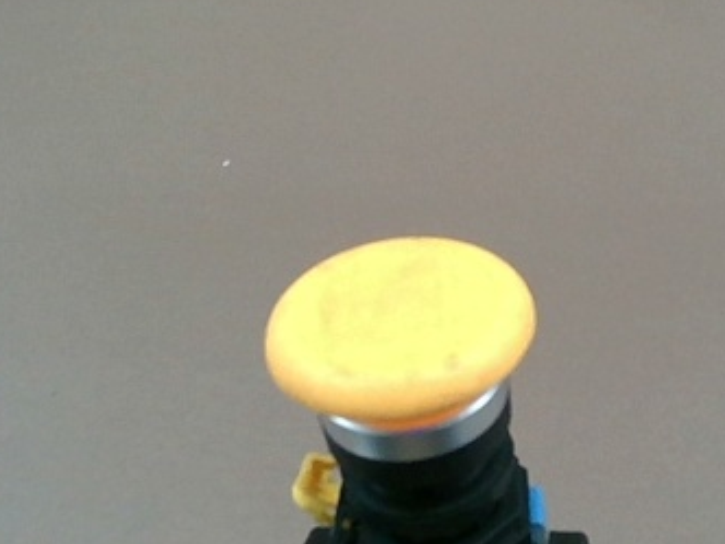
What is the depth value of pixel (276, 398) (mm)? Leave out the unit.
238

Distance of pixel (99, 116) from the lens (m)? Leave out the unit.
0.347

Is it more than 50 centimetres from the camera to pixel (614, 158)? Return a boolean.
False

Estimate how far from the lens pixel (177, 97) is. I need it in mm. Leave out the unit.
348

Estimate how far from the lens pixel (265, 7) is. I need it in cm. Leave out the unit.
38.5

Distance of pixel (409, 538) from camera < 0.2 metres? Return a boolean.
True

